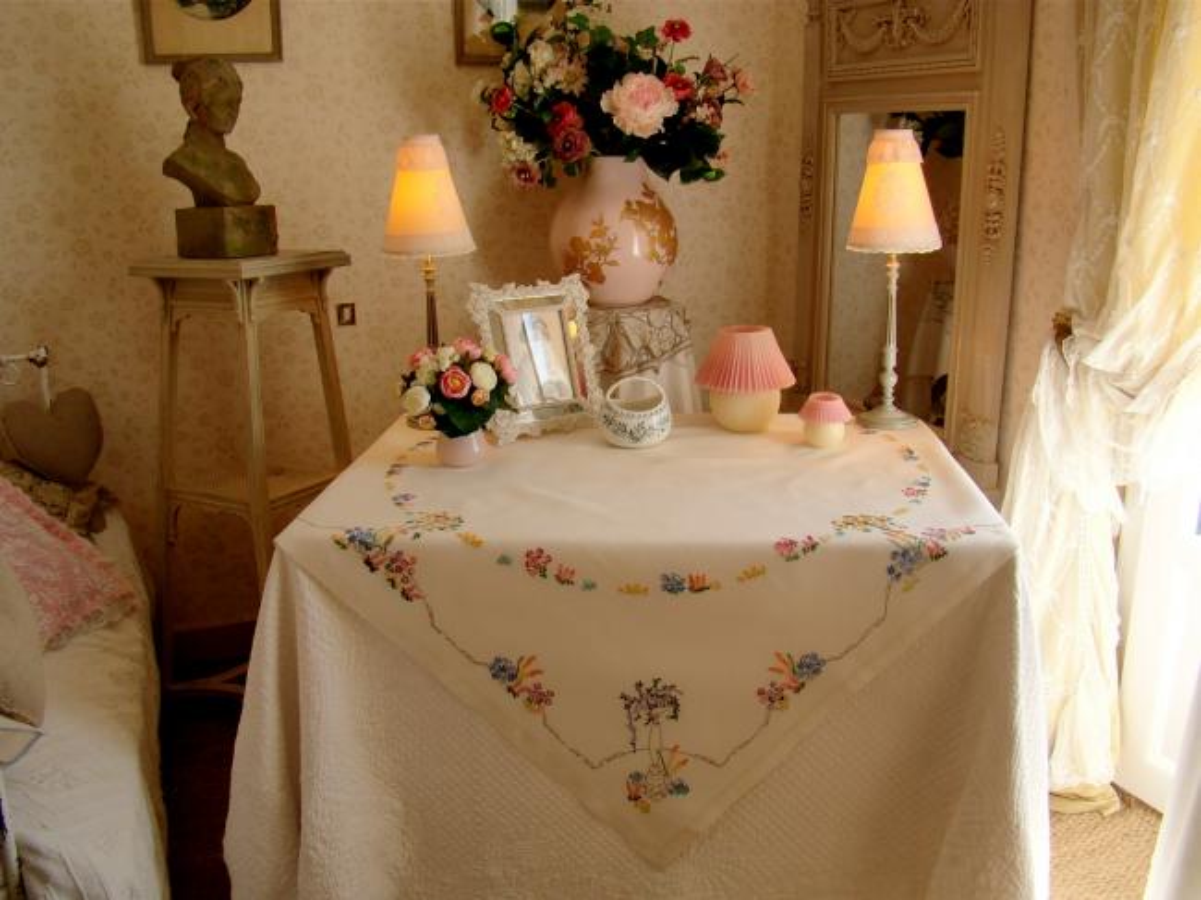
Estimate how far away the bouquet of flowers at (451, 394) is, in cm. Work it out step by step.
Opposite edges: (400, 396), (516, 396)
True span ≈ 21.1 cm
Span in pixels = 516 - 400 = 116 px
Focal length ≈ 1000 px
Depth = focal length × true span / span in pixels = 1000 × 21.1 / 116 = 181.9 cm
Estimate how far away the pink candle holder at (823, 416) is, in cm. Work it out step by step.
Opposite edges: (826, 391), (826, 449)
True span ≈ 11.0 cm
Span in pixels = 449 - 391 = 58 px
Depth = focal length × true span / span in pixels = 1000 × 11.0 / 58 = 189.7 cm
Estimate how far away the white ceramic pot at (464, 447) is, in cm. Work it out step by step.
Opposite edges: (435, 448), (485, 448)
True span ≈ 9.4 cm
Span in pixels = 485 - 435 = 50 px
Depth = focal length × true span / span in pixels = 1000 × 9.4 / 50 = 188.0 cm
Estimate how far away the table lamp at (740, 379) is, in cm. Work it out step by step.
Opposite edges: (746, 325), (746, 432)
True span ≈ 21.2 cm
Span in pixels = 432 - 325 = 107 px
Depth = focal length × true span / span in pixels = 1000 × 21.2 / 107 = 198.1 cm
